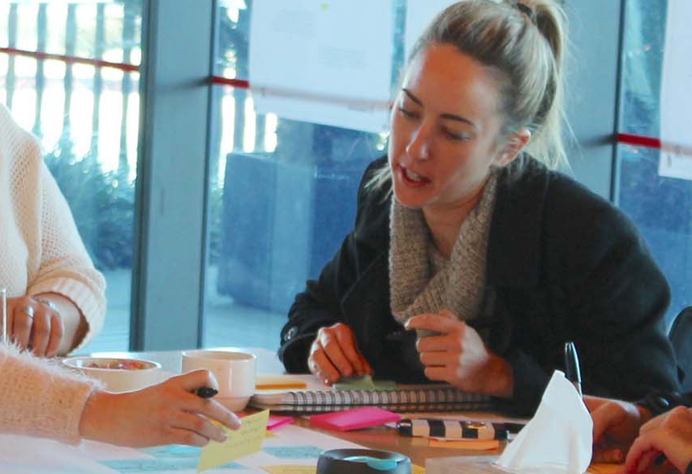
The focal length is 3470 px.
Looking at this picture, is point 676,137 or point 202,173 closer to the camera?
point 676,137

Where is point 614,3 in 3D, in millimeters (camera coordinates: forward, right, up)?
(8676, 667, 580)

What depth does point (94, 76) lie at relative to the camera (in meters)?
11.6

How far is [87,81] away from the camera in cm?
1164

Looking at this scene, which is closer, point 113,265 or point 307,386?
point 307,386

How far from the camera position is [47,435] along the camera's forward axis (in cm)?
410

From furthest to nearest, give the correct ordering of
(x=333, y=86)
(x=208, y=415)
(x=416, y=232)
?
(x=333, y=86) → (x=416, y=232) → (x=208, y=415)

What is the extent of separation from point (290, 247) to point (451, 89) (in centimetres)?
569

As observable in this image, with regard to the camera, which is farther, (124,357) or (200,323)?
(200,323)

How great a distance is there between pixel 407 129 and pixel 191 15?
5657mm

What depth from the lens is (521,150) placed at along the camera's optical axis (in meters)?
5.65

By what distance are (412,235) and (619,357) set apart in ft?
1.95

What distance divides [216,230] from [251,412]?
21.7 feet

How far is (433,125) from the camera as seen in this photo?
5493mm

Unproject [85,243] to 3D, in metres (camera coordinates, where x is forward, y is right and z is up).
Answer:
(11.89, -0.89, -0.02)

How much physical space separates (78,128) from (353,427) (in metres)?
6.98

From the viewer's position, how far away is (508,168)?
18.6ft

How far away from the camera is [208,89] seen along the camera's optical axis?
1136cm

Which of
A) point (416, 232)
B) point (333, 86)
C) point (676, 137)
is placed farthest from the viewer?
point (333, 86)

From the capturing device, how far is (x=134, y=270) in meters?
11.4

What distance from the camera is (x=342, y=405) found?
199 inches

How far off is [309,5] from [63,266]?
4.76 meters

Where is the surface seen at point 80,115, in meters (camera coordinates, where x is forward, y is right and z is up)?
(11.70, -0.90, 0.41)
